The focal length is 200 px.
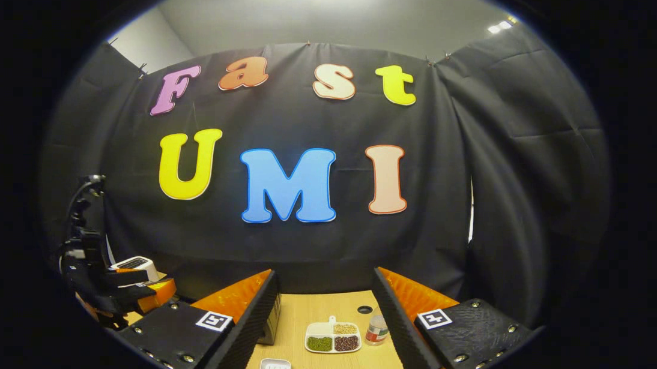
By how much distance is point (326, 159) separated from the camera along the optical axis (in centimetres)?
72.2

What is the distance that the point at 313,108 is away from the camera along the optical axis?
2.425ft

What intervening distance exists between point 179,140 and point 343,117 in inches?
27.40

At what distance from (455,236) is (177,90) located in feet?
5.080

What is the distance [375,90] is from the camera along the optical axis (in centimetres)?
81.2

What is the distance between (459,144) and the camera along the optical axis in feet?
2.518

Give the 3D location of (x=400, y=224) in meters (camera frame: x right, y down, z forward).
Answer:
(0.296, 0.184, 0.738)

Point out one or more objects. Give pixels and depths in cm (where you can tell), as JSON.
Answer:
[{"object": "small bottle", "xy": [377, 328], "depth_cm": 32.5}, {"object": "oven", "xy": [274, 325]}]

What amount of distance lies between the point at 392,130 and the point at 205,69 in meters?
0.981

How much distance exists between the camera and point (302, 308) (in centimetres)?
54.5

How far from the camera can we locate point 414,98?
83.7 centimetres

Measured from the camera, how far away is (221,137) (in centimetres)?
64.5

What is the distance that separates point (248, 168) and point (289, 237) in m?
0.328

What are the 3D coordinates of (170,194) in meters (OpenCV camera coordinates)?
(-0.628, 0.035, 0.580)

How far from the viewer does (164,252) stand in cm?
54.8

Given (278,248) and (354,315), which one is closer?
(354,315)

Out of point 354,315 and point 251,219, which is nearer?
point 354,315
